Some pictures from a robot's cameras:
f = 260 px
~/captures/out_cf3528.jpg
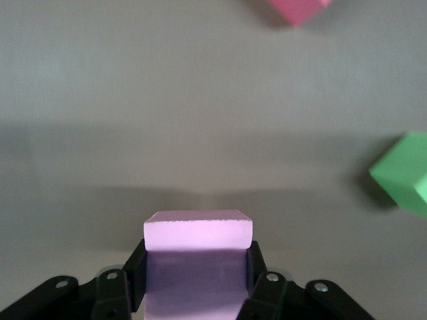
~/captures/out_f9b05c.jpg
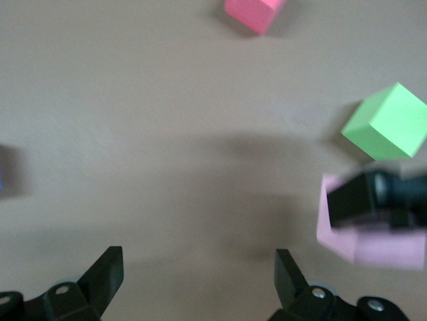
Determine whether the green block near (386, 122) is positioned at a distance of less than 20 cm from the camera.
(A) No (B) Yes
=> (A)
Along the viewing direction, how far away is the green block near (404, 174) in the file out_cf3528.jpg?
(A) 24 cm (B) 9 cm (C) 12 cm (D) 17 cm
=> (A)
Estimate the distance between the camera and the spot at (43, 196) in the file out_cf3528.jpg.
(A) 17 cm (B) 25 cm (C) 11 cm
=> (B)
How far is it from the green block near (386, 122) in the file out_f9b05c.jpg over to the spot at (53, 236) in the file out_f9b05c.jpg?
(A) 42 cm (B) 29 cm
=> (A)
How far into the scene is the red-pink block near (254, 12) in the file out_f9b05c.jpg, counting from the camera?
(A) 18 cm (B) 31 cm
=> (B)
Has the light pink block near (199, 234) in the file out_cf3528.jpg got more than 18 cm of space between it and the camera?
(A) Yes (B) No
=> (B)
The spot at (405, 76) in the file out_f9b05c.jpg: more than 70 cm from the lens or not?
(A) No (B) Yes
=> (A)
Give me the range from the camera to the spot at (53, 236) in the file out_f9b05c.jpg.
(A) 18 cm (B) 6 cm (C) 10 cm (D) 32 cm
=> (D)
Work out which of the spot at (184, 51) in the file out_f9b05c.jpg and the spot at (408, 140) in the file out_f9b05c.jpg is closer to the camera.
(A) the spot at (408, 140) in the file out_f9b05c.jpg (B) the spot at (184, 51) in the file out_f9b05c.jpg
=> (A)
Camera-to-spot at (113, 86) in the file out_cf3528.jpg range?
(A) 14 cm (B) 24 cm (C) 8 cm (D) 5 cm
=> (B)
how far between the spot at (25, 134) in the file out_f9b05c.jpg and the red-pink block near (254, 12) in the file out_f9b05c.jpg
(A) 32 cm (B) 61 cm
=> (A)
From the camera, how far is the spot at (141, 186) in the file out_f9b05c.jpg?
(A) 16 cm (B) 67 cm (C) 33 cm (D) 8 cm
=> (C)
